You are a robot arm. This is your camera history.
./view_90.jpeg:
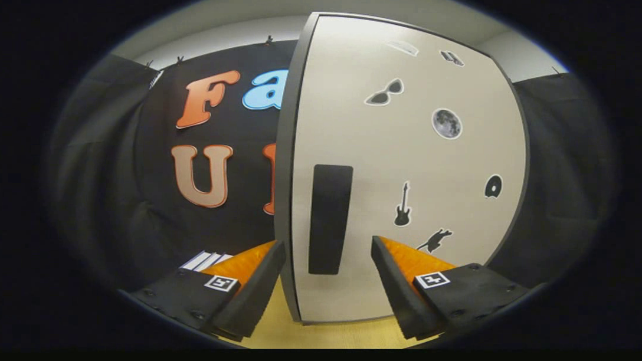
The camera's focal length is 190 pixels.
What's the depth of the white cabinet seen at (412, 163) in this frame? Approximately 18.5 cm.
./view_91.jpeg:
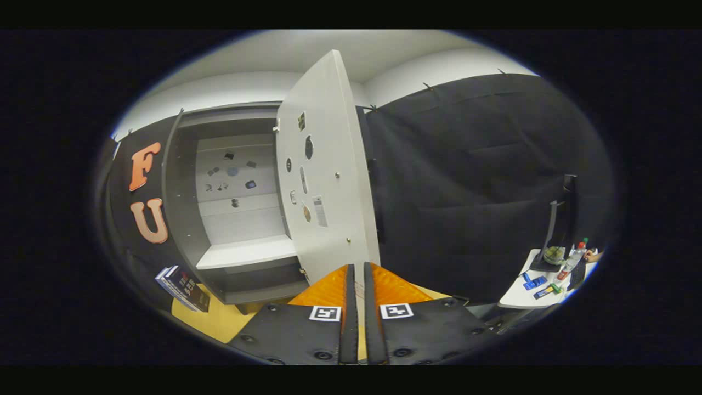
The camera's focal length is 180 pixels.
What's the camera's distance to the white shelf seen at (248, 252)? Approximately 54.4 cm.
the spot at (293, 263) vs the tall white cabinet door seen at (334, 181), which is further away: The spot at (293, 263).
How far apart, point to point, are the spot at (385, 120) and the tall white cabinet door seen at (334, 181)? Approximately 106.7 cm.
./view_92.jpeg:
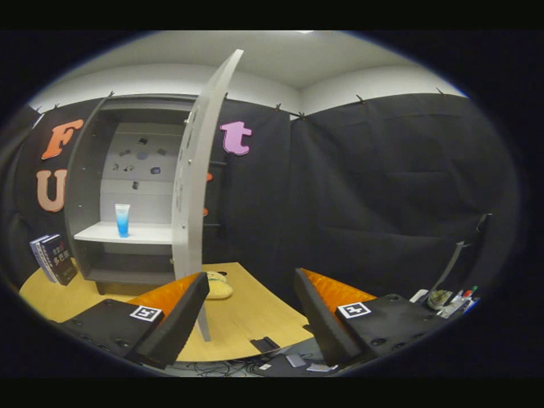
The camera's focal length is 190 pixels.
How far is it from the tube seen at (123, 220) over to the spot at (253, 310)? Approximately 59.1 cm.
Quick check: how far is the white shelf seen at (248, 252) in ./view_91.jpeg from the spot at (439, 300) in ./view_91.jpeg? Approximately 65.2 cm.
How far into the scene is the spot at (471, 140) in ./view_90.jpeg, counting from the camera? Approximately 18.2 cm.
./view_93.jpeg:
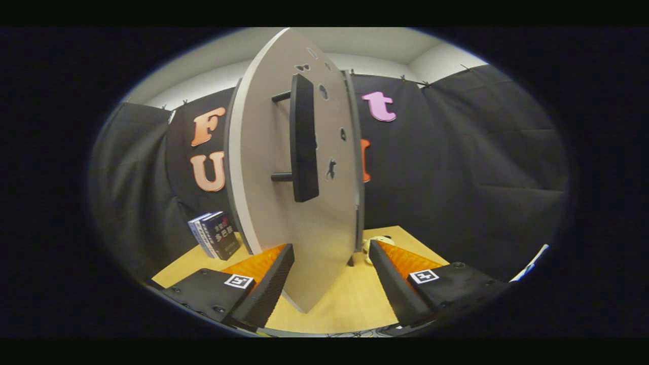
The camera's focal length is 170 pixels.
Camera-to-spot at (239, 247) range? Approximately 70.4 cm.
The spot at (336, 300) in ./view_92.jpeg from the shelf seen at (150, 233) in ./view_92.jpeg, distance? Approximately 68.5 cm.
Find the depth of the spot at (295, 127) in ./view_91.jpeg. Approximately 31.2 cm.
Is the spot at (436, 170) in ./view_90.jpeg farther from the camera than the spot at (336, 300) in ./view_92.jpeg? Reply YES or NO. YES.
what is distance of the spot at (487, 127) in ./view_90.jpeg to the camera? Approximately 17.9 cm.
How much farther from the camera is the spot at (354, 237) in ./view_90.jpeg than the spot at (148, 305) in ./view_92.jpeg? 12.4 cm.
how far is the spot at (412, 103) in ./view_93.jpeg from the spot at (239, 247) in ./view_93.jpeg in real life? Approximately 141.0 cm.
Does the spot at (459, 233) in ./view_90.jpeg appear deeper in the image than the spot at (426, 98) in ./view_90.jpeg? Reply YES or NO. YES.
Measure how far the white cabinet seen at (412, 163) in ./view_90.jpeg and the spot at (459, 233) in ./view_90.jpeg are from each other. Approximately 14.3 cm.
